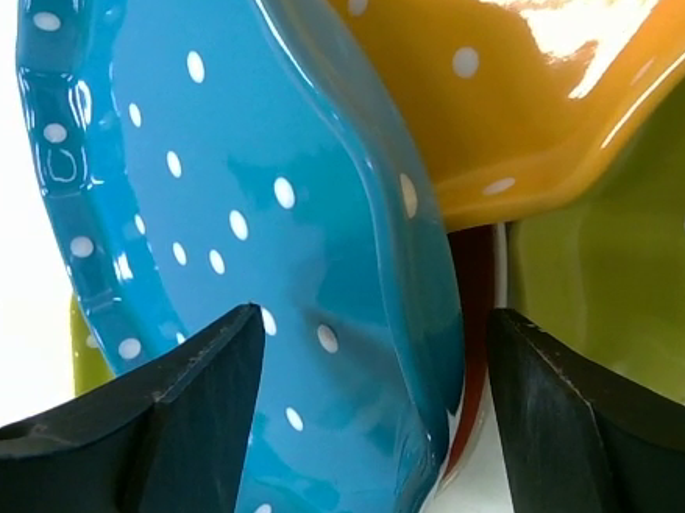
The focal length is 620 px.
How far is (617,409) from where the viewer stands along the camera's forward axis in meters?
0.081

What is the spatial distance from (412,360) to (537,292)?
0.063 m

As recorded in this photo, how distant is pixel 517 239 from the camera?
153 mm

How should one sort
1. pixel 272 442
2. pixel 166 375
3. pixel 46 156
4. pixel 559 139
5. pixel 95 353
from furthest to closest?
pixel 95 353
pixel 46 156
pixel 272 442
pixel 559 139
pixel 166 375

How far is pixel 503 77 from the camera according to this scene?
5.19 inches

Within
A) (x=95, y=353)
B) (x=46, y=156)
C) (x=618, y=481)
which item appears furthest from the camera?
(x=95, y=353)

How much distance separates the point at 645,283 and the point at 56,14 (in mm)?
183

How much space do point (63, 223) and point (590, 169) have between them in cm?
19.8

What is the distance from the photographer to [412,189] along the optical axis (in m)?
0.104

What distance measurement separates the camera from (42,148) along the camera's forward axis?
0.731 ft

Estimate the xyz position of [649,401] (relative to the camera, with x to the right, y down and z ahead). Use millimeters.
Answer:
(43, 20, 84)

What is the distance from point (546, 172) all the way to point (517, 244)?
0.035m

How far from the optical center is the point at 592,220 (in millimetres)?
151

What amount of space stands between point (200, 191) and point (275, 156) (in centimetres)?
4.4

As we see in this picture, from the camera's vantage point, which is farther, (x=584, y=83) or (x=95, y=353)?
(x=95, y=353)

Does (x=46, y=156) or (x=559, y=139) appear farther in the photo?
(x=46, y=156)

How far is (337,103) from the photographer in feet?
0.321

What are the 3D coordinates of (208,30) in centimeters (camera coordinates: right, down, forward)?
(-3.0, -5.1, 13.9)

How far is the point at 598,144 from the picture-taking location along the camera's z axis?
0.111 meters

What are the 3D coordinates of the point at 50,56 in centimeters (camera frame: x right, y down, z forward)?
(-9.4, -6.5, 20.0)

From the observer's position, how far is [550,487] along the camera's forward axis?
9.3 centimetres

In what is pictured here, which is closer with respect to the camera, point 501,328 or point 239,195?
point 501,328
